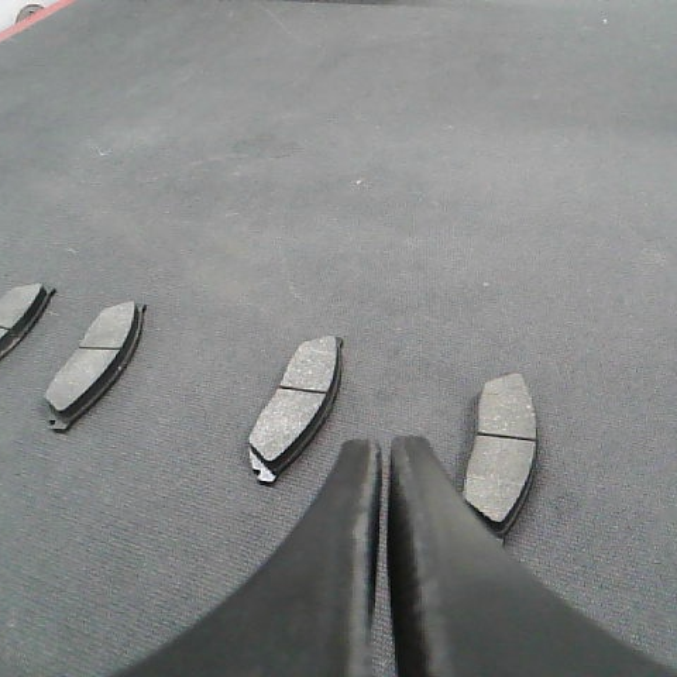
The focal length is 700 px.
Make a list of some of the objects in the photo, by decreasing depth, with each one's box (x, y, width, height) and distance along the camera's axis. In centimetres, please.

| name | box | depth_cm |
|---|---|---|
| gray brake pad | [45, 302, 100, 130] | 48.7 |
| gray brake pad | [250, 336, 93, 148] | 43.9 |
| gray brake pad | [464, 374, 73, 163] | 38.0 |

